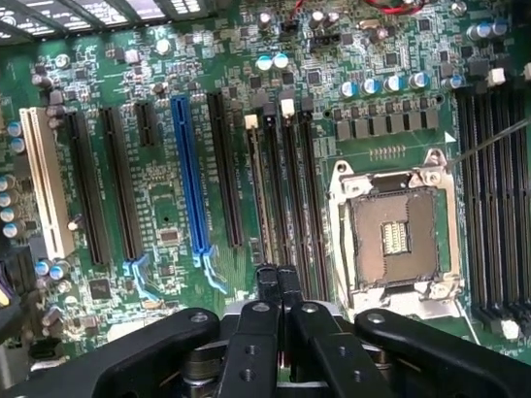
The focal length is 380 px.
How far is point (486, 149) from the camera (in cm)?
22.1
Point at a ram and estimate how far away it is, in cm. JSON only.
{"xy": [258, 195], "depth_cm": 22.5}
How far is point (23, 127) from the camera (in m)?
0.205
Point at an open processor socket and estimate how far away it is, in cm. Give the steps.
Pixel: (391, 233)
Edges: (332, 241), (457, 231)
Span in pixels = sqrt((457 - 332)**2 + (241 - 231)**2) = 125 px
Real span ~ 7.6 cm
Distance = focal length * real span / span in pixels = 380 * 7.6 / 125 = 23.1 cm
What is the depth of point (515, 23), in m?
0.218
